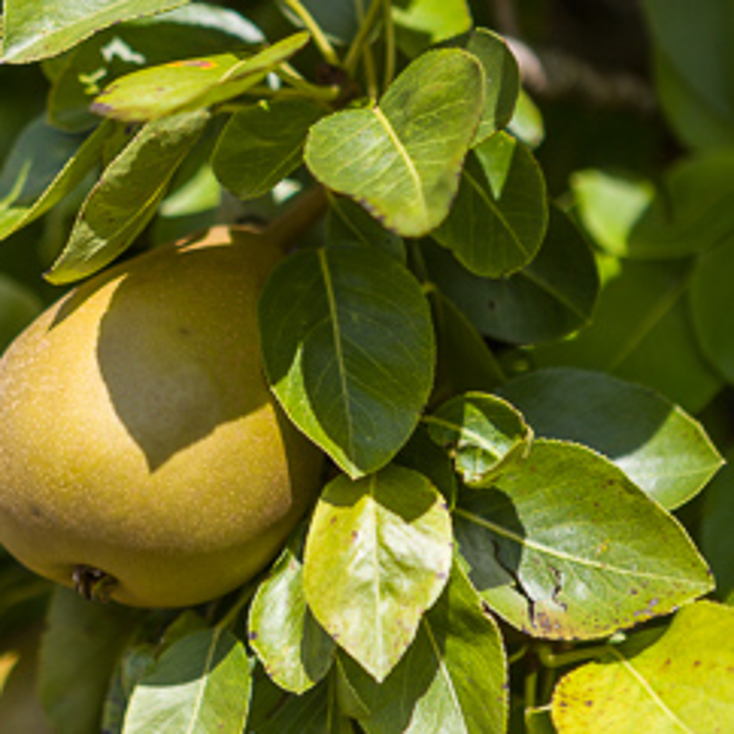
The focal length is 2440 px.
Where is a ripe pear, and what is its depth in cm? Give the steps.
Location: (147, 432)
Opposite edges: (95, 592), (210, 232)
Apparent size = √((210 - 95)² + (592 - 232)²) = 378 px
Real size ≈ 7.7 cm
Depth = focal length · real size / apparent size = 2440 · 7.7 / 378 = 49.7 cm
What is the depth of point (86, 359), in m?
0.499
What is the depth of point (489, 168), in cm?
50.1
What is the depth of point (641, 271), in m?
0.575
